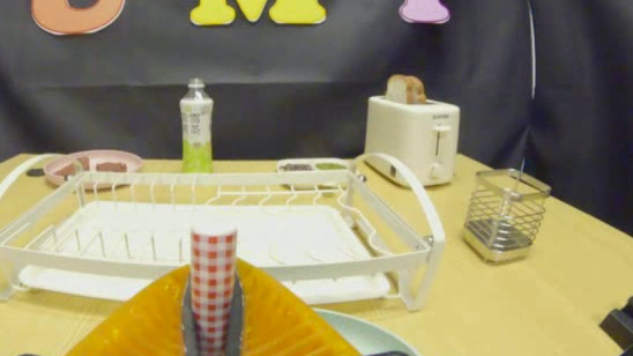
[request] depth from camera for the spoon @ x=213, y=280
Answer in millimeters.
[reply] 109 millimeters
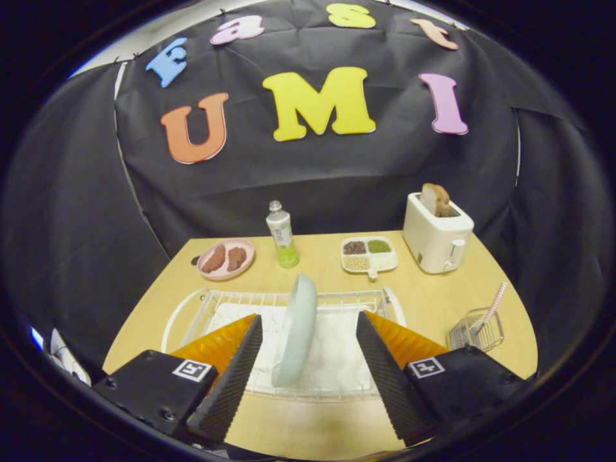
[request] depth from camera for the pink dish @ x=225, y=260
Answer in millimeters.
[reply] 633 millimeters
